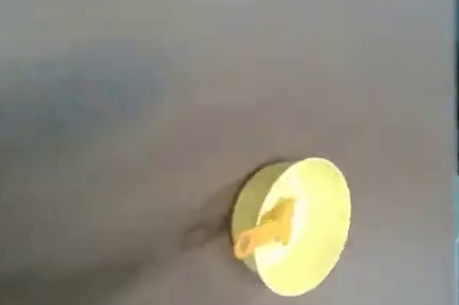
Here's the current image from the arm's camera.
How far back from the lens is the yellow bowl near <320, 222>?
389 millimeters
